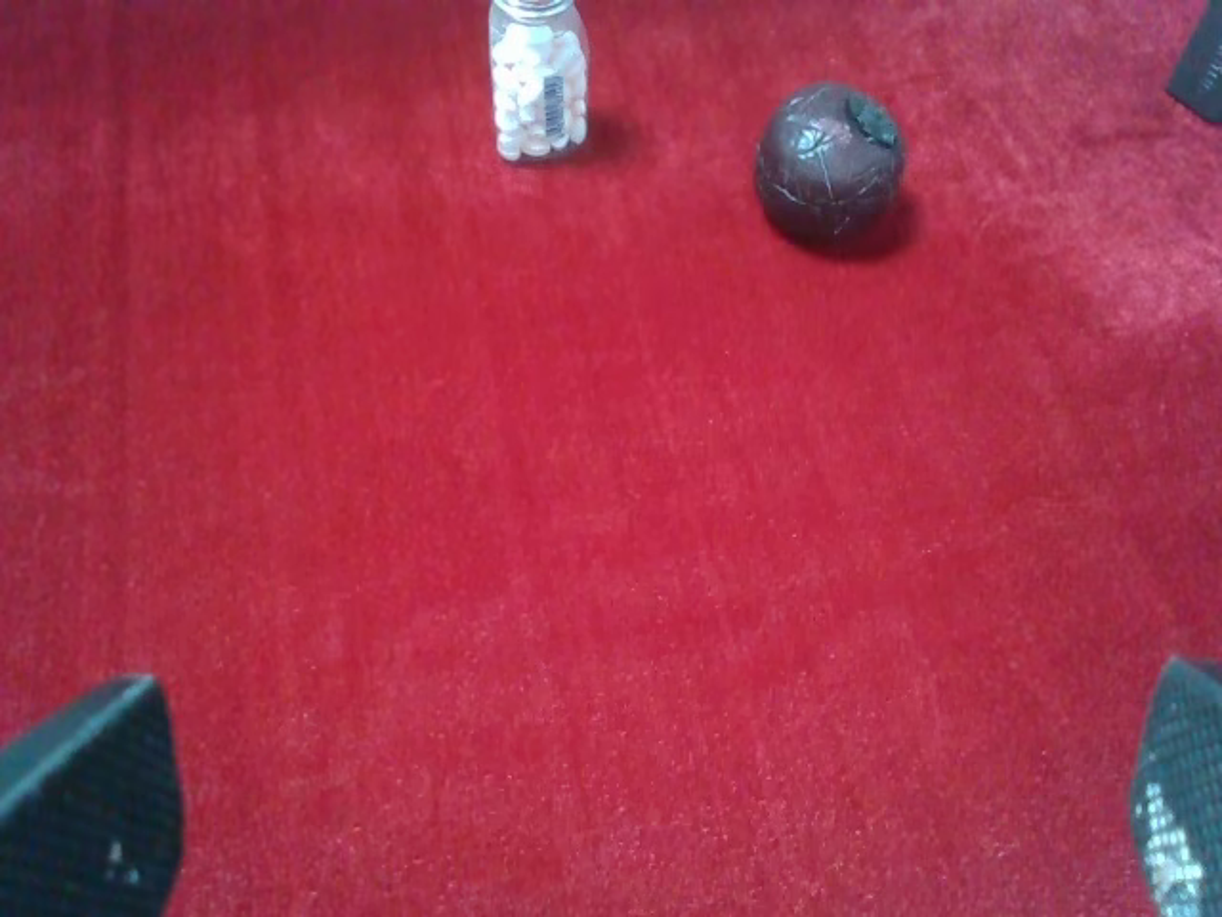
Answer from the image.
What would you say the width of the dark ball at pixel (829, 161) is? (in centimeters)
Approximately 6.0 cm.
